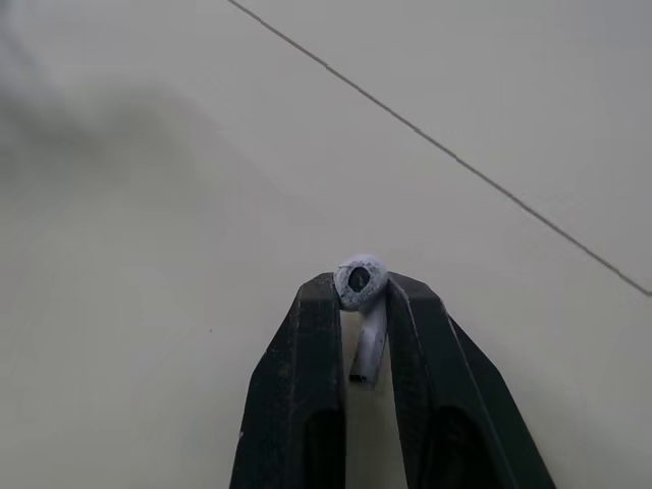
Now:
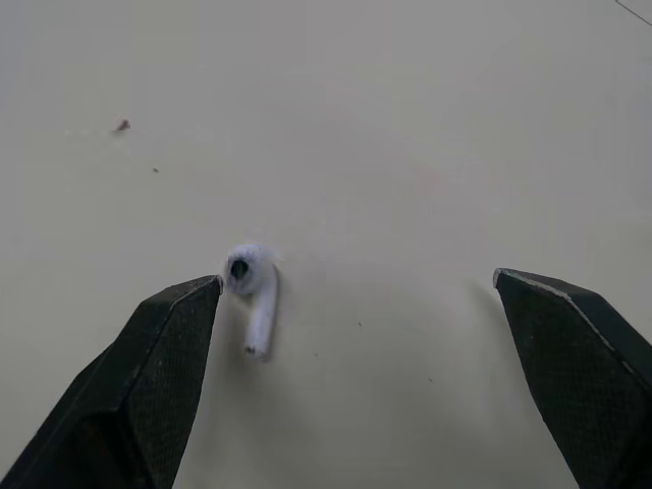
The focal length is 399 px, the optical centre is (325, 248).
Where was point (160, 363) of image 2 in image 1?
on the gripper
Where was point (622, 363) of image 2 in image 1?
on the gripper
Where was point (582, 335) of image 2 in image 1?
on the gripper
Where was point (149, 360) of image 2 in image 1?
on the gripper
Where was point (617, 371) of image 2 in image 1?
on the gripper
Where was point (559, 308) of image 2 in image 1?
on the gripper
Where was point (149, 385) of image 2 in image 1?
on the gripper
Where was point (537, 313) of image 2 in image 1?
on the gripper
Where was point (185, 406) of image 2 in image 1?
on the gripper
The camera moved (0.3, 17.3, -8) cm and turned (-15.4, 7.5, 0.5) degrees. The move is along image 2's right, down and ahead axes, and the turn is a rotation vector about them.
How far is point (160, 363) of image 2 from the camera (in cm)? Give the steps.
Same point in image 1: it moves with the camera, so can't triangulate
Depth ~ 6.7 cm
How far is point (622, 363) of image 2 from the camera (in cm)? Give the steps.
Same point in image 1: it moves with the camera, so can't triangulate
Depth ~ 6.0 cm
